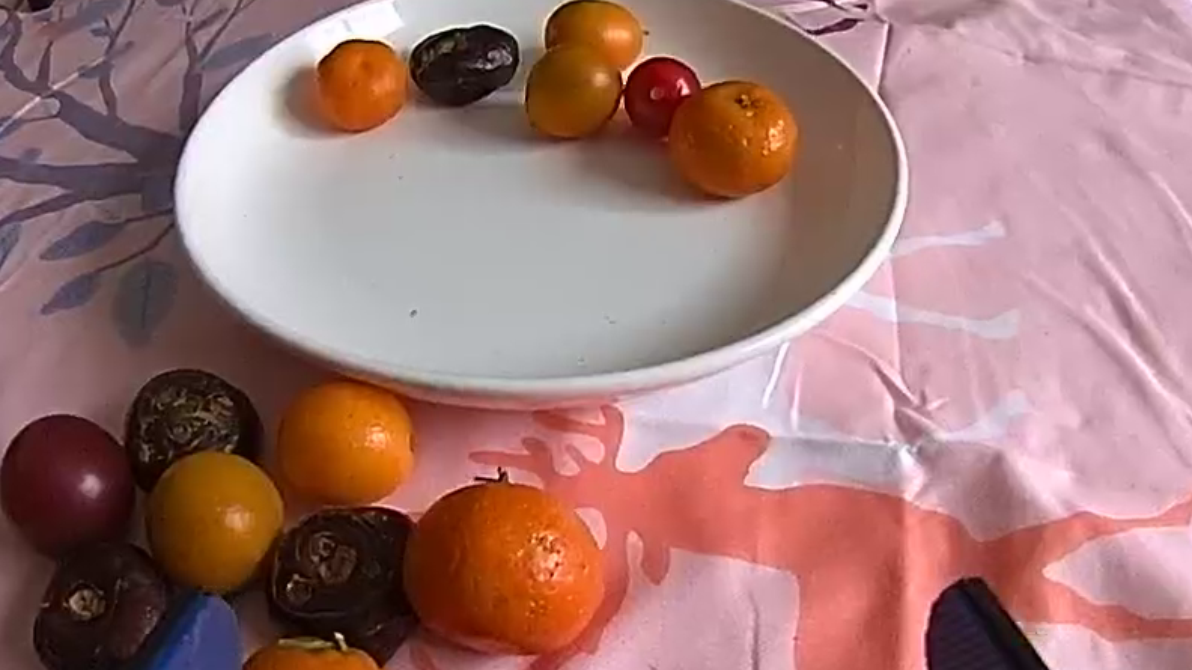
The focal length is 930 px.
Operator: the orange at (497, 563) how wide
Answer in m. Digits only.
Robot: 0.044
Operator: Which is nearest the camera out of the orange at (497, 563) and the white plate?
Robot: orange
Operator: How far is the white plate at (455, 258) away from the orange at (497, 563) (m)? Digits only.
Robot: 0.140
